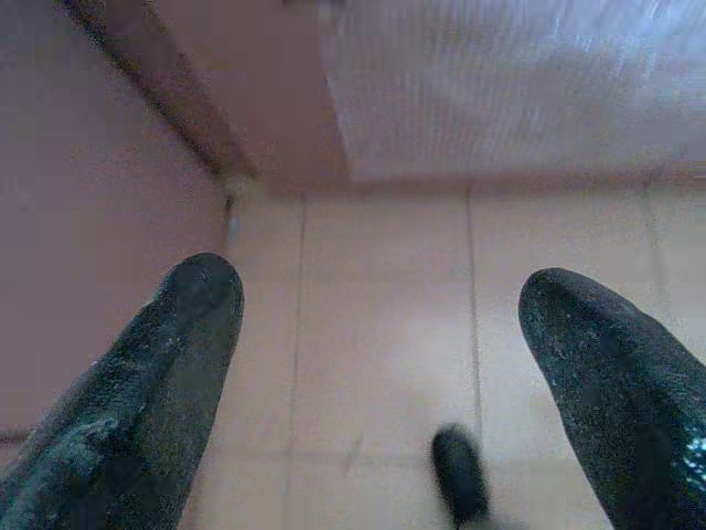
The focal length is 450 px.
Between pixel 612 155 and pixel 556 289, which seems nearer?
pixel 556 289

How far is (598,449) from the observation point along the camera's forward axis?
0.074m

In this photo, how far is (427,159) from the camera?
624mm

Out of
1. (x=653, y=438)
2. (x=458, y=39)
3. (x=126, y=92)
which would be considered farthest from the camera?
(x=126, y=92)

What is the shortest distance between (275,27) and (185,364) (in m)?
0.407

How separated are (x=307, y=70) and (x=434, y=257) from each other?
15.57 inches

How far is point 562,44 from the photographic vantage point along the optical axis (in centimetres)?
39.2

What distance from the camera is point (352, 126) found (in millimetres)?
551

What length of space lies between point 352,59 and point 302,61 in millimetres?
51

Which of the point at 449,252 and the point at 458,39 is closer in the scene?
the point at 458,39

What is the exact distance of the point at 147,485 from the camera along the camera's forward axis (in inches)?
2.48

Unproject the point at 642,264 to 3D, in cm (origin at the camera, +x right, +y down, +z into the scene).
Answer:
(46.4, 0.2, 71.0)

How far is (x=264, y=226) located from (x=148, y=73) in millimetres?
364

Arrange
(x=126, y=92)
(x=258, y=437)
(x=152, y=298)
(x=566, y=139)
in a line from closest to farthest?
(x=152, y=298) < (x=126, y=92) < (x=566, y=139) < (x=258, y=437)

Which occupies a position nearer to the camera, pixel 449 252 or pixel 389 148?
pixel 389 148

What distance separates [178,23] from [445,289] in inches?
20.57

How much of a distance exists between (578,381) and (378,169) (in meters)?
0.610

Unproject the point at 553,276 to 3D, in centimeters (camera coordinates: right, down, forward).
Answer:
(4.2, 0.3, 9.3)

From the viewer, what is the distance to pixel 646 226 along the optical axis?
2.381 feet

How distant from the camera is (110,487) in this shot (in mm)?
56

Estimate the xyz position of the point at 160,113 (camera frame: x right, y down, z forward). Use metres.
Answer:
(-0.243, -0.187, 0.550)

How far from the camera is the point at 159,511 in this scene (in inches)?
2.65

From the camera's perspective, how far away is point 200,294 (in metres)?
0.082
